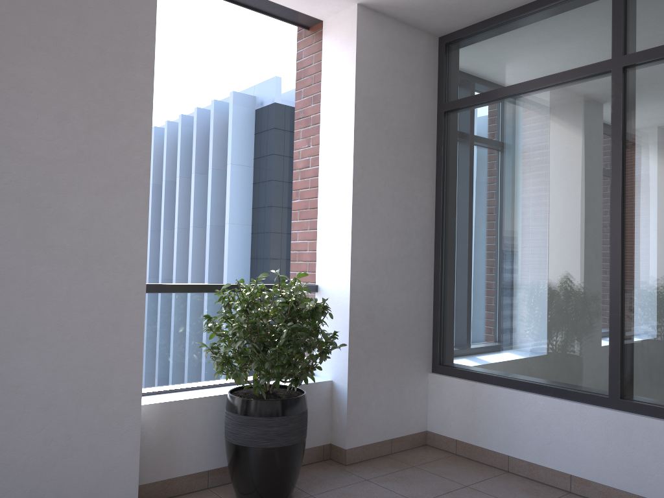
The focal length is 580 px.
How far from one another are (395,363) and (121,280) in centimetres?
192

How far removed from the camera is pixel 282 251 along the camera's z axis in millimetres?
64322

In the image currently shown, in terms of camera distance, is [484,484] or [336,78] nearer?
[484,484]

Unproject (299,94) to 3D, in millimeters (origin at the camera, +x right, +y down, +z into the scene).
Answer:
(-234, -1099, 4103)

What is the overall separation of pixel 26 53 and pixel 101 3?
43cm

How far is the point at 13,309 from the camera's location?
94.6 inches

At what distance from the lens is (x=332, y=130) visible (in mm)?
3791

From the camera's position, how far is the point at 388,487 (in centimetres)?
321

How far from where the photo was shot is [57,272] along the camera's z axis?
2513 millimetres

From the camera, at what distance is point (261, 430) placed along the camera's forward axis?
2.85 m

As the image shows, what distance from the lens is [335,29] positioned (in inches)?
150

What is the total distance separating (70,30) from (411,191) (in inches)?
89.7

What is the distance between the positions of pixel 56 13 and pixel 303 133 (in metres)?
1.84

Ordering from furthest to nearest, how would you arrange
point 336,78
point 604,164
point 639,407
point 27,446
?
point 336,78, point 604,164, point 639,407, point 27,446

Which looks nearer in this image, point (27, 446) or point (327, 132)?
point (27, 446)

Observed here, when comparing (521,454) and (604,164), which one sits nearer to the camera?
(604,164)

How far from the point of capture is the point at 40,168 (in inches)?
97.4

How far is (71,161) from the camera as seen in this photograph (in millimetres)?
2554

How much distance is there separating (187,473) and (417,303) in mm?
1837

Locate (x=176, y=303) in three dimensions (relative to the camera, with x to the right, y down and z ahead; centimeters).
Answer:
(-87, 30, 323)

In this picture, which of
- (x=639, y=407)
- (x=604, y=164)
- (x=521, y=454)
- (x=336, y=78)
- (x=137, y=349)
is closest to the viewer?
(x=137, y=349)

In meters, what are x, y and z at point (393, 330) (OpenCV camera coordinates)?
(0.41, 0.54, 3.82)

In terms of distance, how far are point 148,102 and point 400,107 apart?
5.78ft
